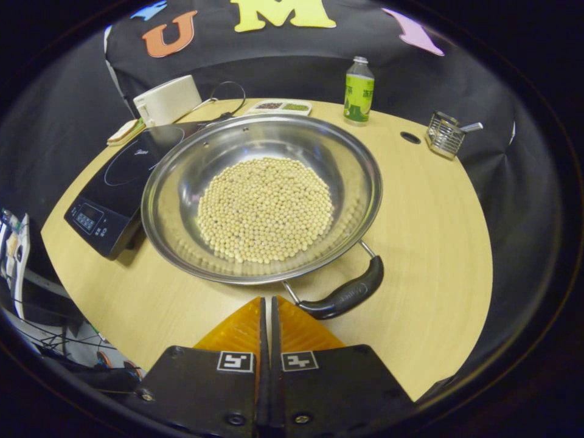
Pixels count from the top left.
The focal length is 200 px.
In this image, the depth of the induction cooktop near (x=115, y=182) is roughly 0.232 meters.
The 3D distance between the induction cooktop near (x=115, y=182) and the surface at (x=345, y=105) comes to 0.523 meters.
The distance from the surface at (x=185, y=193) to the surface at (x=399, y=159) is 0.389 meters.
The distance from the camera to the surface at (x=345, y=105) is 0.385 meters.
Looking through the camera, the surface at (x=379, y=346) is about 0.152 meters away.
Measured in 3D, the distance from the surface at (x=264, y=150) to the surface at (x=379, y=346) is 0.329 meters.
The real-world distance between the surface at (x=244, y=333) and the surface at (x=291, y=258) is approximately 0.118 meters.
